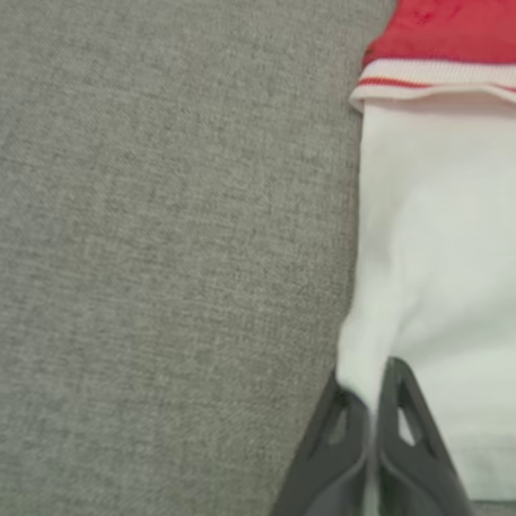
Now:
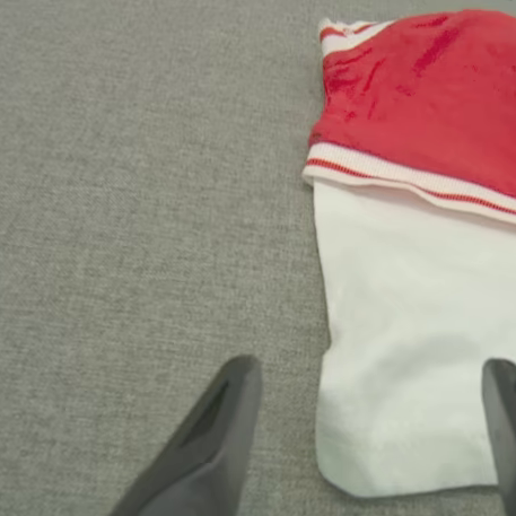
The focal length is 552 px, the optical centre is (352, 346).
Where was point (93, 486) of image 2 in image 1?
[115, 493]
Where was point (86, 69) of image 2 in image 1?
out of view
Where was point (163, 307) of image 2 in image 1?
[205, 261]
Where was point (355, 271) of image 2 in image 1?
[444, 233]
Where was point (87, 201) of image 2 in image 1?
[109, 108]
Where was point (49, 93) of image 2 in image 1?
out of view
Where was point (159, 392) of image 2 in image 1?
[200, 374]
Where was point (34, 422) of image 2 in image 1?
[41, 405]
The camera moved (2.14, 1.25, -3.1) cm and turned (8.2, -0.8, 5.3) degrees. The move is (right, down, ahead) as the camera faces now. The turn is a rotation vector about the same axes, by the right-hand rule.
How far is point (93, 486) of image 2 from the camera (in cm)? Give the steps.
Same point in image 1: (115, 493)
Lens distortion: small
Without the rotation = (115, 493) rotated by (-8.2, 0.8, -5.3) degrees = (131, 603)
Parallax in y = 603 - 486 = 117 px
Pixels from centre = 603 - 346 = 257 px
Depth = (focal length × move down - pixels from centre × move ahead) / parallax = (552 × 1.25 - 257 × (-3.1)) / 117 = (690 - (-796.7)) / 117 = 1486.7 / 117 = 12.7 cm
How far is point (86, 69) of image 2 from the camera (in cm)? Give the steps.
Same point in image 1: out of view, so can't triangulate
Depth by eye ≈ 21.0 cm
